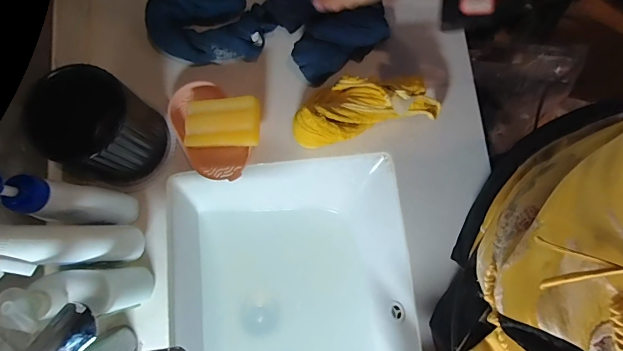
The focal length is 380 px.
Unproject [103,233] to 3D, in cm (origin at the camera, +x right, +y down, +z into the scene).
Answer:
(-23.9, 6.7, 43.7)

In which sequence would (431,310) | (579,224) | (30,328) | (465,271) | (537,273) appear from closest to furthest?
(579,224) < (537,273) < (30,328) < (465,271) < (431,310)

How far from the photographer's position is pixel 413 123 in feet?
1.807

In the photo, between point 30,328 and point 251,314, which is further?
point 251,314

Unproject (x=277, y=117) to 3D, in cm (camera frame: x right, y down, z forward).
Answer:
(-5.2, -9.0, 58.9)

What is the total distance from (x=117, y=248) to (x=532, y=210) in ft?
1.417

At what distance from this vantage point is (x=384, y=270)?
0.579 metres

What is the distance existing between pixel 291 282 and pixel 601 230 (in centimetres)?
50.0

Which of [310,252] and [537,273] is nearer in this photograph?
[537,273]

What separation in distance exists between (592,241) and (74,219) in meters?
0.480

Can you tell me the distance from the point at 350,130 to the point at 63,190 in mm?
339

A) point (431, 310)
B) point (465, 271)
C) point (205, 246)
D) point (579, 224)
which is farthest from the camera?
point (205, 246)

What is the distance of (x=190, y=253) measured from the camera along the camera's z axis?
624 mm

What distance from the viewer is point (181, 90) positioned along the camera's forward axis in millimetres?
555

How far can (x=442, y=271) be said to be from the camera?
0.514 m

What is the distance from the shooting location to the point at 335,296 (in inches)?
24.69

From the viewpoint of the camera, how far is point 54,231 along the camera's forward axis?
1.218 feet

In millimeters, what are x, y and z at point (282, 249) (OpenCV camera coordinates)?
(-49, 124, 643)

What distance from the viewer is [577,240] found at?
22.2cm

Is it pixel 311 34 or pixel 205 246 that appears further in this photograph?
pixel 205 246

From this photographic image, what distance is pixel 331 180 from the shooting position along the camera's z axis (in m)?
0.595

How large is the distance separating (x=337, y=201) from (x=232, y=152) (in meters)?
0.183

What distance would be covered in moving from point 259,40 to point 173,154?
0.206m
